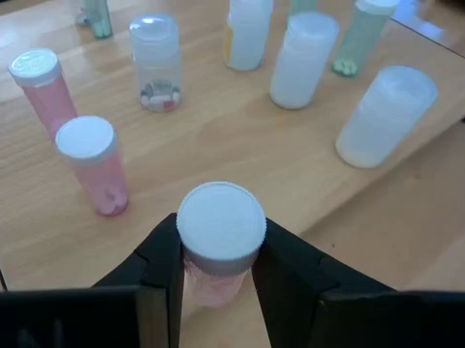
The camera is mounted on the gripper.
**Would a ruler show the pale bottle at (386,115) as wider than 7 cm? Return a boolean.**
False

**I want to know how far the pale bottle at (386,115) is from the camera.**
Roughly 18.2 cm

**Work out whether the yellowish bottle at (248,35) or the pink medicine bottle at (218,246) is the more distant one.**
The yellowish bottle

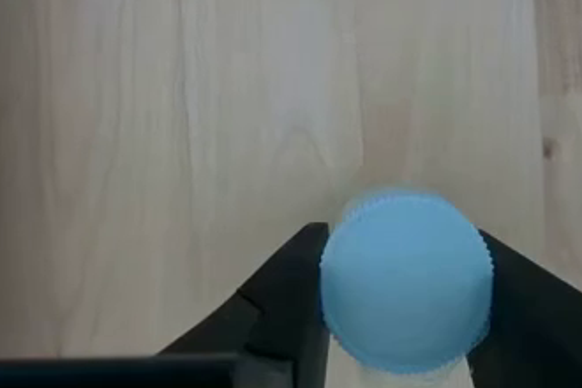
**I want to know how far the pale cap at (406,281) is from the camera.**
Roughly 8.2 cm

